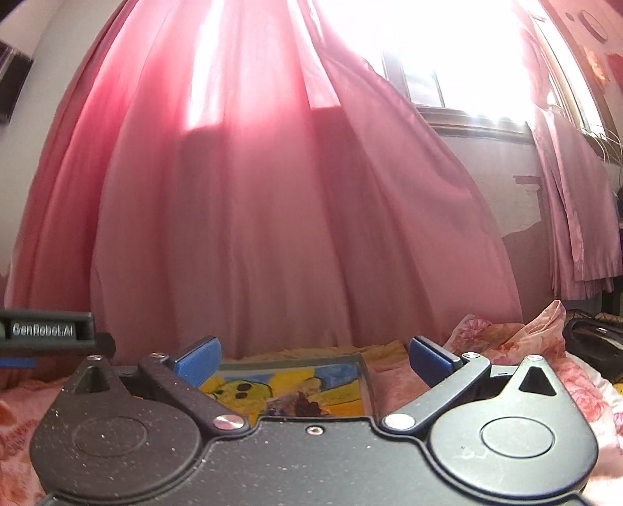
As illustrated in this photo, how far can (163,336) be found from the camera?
56.9cm

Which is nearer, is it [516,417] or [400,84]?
[516,417]

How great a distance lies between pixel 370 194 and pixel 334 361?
334 millimetres

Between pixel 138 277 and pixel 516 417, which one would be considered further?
pixel 138 277

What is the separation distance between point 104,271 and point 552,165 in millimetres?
1044

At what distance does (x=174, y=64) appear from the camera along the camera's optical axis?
1.647 feet

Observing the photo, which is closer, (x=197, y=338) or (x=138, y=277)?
(x=138, y=277)

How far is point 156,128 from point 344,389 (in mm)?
628

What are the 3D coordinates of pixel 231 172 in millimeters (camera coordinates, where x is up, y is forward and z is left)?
(191, 541, 165)

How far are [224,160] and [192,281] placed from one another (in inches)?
10.48

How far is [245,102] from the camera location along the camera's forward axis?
0.511m

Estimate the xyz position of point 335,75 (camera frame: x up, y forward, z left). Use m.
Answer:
(0.340, 0.431, -0.037)

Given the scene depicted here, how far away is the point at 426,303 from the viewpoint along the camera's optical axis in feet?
1.399

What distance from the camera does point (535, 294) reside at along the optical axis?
1.856ft

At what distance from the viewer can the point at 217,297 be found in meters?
0.587

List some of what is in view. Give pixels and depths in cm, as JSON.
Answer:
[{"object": "dark dried snack", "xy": [306, 407], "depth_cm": 29.1}]

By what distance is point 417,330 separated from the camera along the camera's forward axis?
1.747 ft

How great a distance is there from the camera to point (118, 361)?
0.512 meters
